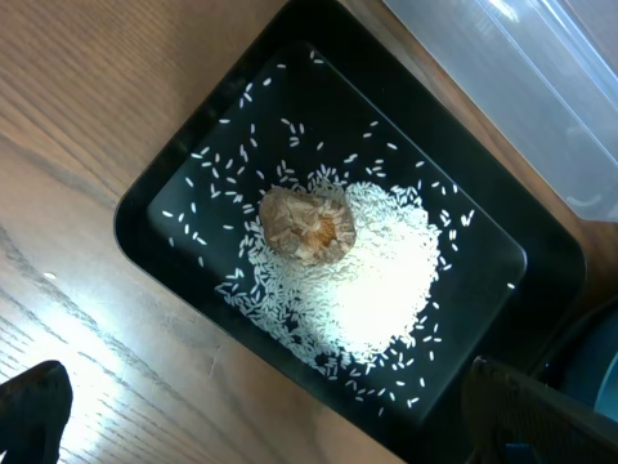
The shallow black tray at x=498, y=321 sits 11 inches from the gripper's fingertips.
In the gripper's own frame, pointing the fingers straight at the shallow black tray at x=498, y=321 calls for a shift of 7 inches to the right and 5 inches down.
